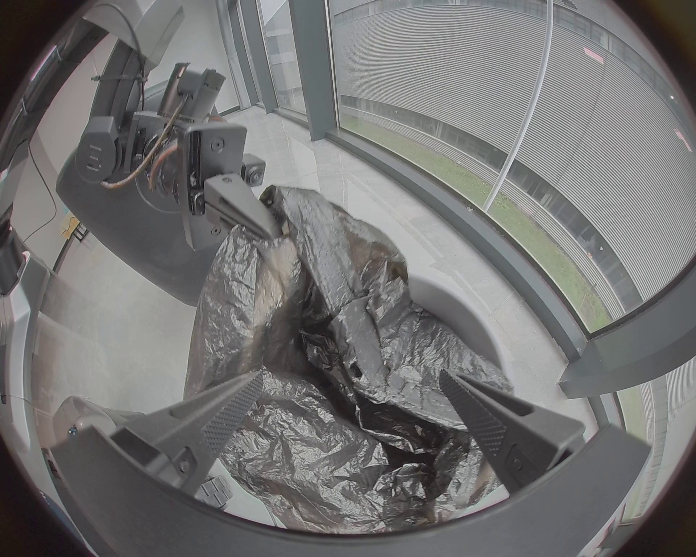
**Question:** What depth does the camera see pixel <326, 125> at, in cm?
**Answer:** About 84 centimetres.

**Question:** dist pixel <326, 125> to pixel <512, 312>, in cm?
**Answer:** About 116 centimetres.

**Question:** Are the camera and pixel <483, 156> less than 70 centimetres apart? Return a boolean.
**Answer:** True

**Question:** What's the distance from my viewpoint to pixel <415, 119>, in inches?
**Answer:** About 19 inches.

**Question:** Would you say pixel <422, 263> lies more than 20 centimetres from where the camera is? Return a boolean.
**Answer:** True

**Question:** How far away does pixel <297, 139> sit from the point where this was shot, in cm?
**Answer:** About 94 centimetres.

